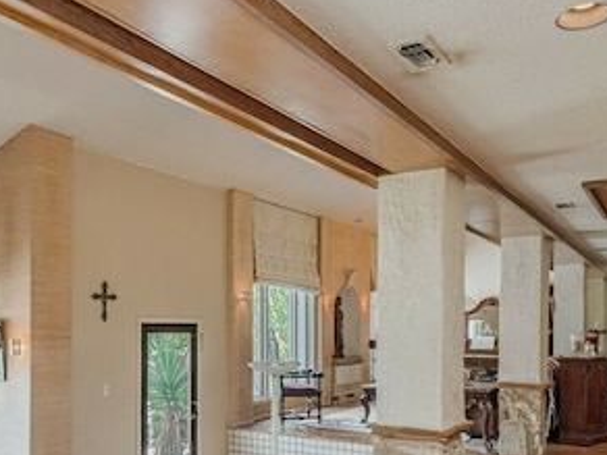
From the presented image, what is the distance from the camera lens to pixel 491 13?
2260 millimetres

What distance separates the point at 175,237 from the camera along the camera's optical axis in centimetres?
660

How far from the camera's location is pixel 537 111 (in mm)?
3218

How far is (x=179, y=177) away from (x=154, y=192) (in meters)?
0.40

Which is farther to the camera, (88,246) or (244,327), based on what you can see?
(244,327)

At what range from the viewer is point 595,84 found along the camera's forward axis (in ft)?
9.44

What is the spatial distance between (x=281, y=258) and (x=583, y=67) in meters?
5.67

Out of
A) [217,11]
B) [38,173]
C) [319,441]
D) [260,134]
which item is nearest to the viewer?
[217,11]

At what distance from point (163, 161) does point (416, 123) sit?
368 cm

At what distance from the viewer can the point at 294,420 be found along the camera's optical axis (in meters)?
7.41

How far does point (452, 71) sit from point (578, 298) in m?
7.34

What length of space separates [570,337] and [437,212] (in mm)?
5815

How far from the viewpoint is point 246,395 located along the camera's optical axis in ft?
23.2

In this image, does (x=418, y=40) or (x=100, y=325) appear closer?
(x=418, y=40)

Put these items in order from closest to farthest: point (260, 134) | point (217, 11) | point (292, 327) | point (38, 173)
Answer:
point (217, 11), point (260, 134), point (38, 173), point (292, 327)

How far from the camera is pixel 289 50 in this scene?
7.64 feet

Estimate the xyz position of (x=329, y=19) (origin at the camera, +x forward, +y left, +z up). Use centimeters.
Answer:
(231, -10, 73)

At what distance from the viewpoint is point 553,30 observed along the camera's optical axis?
7.78 feet

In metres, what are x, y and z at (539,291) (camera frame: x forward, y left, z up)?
(6.27, -2.54, -0.72)

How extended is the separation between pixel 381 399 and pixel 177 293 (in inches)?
135

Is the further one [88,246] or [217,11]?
[88,246]

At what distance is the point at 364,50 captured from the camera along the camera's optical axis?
8.32 feet

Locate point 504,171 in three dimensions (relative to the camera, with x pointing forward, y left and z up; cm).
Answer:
(439, -146, 38)
